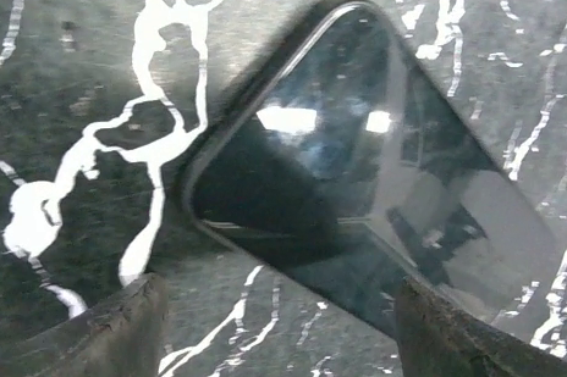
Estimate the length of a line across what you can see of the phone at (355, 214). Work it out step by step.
Real size ≈ 7.1 cm
Opposite edges: (293, 277), (456, 114)
Size in the image = √((456 − 293)² + (277 − 114)²) = 231 px
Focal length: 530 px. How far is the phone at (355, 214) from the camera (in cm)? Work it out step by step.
Depth = focal length × real size / size in the image = 530 × 7.1 / 231 = 16.3 cm
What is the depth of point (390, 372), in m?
0.223
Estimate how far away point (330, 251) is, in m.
0.168
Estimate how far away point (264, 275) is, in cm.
16.5
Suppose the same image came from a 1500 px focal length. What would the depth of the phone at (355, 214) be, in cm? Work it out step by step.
Depth = focal length × real size / size in the image = 1500 × 7.1 / 231 = 46.1 cm
